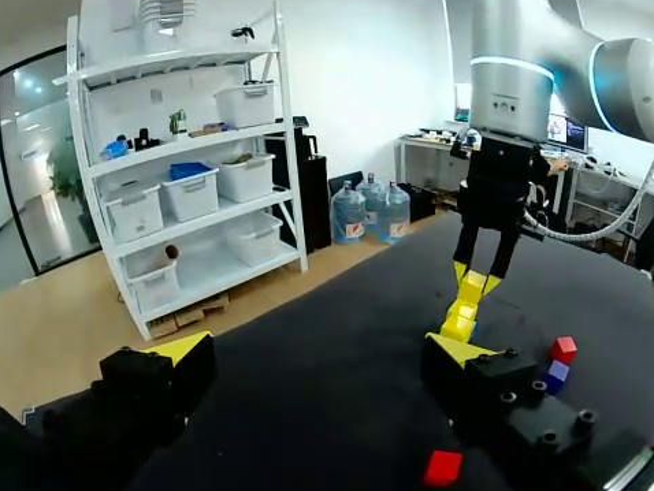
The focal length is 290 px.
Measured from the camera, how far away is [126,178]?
133.9 cm

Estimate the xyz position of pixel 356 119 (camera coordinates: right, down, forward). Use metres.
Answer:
(0.258, -1.070, 2.287)

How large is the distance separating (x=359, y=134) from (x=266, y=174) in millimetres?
1168

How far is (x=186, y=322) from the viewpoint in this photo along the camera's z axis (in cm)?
141.3

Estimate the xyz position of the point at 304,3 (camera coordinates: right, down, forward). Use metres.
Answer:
(-0.155, -1.844, 1.622)

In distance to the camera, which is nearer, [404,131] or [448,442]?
[448,442]

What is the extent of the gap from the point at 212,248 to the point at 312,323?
158.0 cm

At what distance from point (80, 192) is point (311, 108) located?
2.346m

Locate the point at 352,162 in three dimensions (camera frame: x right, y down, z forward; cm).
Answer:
(22.0, -71.3, 239.4)

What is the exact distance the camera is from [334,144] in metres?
2.223

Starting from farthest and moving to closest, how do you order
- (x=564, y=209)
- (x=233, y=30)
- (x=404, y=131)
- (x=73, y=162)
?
(x=404, y=131)
(x=73, y=162)
(x=564, y=209)
(x=233, y=30)

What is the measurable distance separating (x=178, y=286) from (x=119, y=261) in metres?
0.354

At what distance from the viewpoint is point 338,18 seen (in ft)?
6.047

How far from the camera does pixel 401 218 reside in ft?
6.828

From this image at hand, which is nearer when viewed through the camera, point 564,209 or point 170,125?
point 170,125

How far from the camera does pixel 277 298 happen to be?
162.1cm

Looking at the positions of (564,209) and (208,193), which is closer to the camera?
(208,193)

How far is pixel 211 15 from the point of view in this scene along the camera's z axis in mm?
1285

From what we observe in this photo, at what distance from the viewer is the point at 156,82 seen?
129.2cm

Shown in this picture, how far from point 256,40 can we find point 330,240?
153.9cm

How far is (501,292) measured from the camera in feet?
1.536

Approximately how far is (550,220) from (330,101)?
5.855 feet

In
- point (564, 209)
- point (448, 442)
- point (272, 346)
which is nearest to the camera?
point (448, 442)
